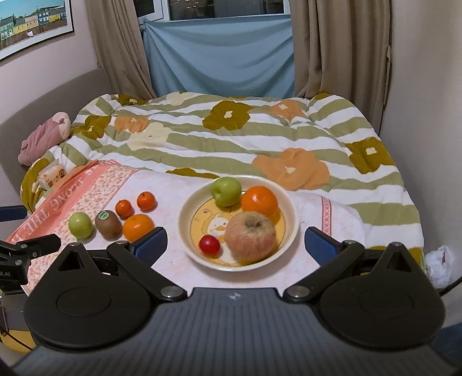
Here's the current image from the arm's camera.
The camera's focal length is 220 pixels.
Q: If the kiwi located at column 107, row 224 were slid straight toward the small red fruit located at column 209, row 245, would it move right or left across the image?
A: right
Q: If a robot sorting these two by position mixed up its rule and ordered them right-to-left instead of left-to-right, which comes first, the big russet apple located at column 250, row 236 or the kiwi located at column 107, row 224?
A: the big russet apple
